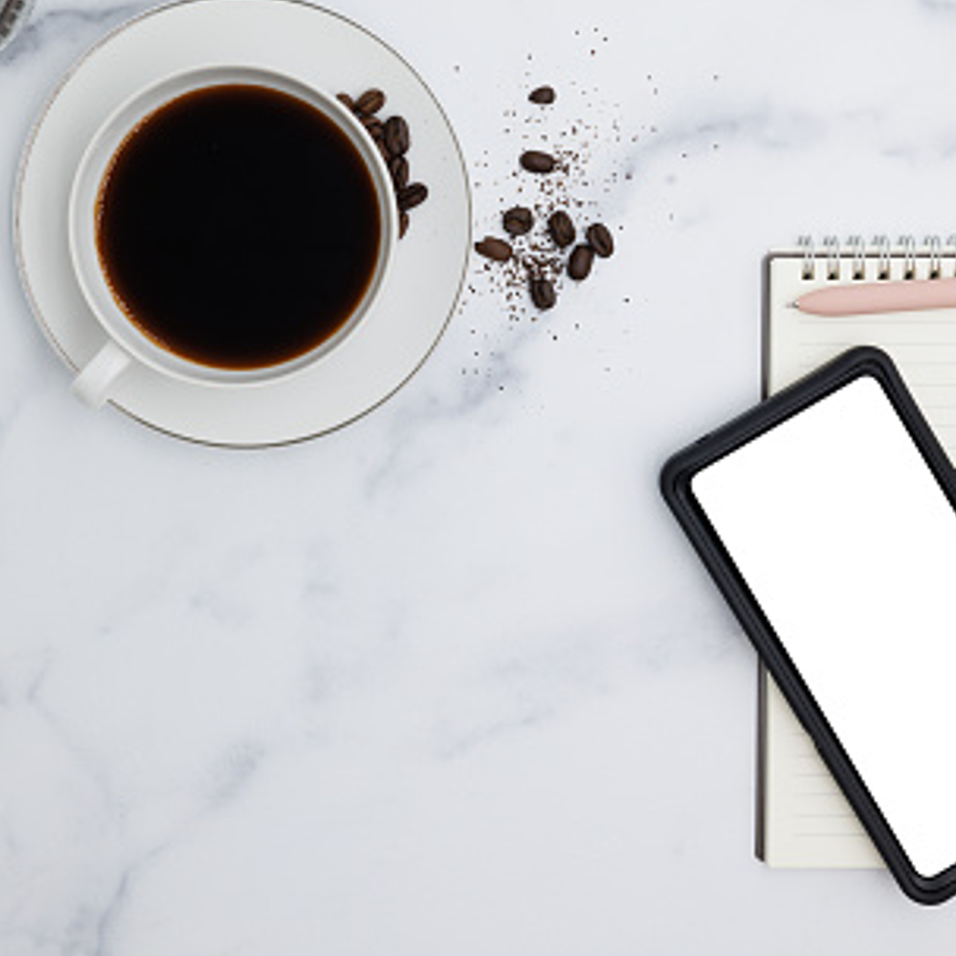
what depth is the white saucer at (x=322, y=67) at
0.687 m.

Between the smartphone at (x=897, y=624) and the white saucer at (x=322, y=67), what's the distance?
0.262 m.

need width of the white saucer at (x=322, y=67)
0.146 m.

